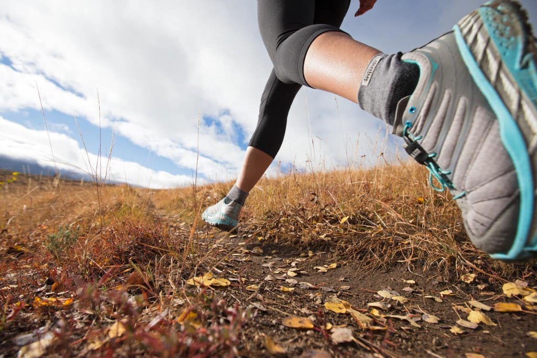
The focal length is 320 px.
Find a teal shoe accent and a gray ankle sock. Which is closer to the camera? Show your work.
Teal shoe accent: pixel (511, 148), depth ≈ 31.3 cm
Gray ankle sock: pixel (386, 85), depth ≈ 37.7 cm
Compare the depths: 31.3 < 37.7
Answer: teal shoe accent
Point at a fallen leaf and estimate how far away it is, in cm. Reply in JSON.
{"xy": [207, 281], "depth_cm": 49.2}
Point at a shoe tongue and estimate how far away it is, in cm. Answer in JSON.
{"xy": [400, 116], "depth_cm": 39.0}
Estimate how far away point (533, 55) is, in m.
0.317
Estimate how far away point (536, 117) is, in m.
0.306
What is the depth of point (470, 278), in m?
0.553
